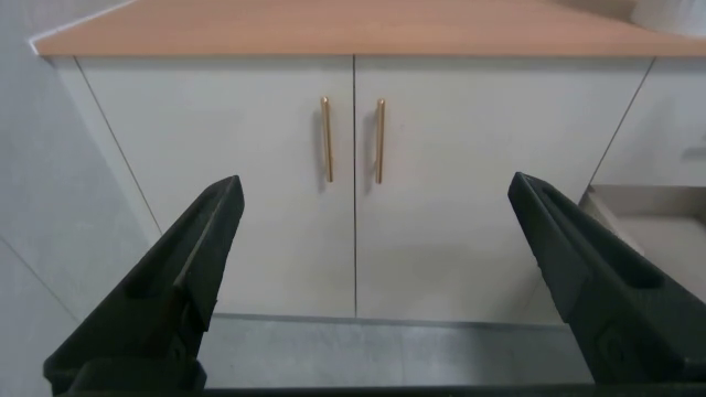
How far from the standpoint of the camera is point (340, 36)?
0.520 metres

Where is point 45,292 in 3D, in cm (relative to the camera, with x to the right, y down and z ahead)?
(-44.9, 12.8, 52.0)

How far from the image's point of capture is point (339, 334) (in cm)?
100.2

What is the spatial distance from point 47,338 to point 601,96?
2.934 feet

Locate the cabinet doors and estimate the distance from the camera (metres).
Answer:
(348, 188), 0.644 metres

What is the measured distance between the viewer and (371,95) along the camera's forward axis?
20.75 inches

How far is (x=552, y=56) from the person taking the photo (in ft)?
1.577

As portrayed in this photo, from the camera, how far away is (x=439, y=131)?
0.563m

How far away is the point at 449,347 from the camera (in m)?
0.962

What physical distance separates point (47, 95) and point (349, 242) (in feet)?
1.788

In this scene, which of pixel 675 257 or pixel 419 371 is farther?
pixel 419 371

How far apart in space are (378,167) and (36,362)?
580 mm

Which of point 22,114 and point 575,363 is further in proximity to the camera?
point 575,363

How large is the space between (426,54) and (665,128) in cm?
41.0

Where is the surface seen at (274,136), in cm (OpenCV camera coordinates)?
(-12.3, -11.2, 57.8)

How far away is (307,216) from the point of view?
0.692 metres

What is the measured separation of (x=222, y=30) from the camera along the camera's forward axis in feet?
1.780

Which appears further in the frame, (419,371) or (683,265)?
(419,371)
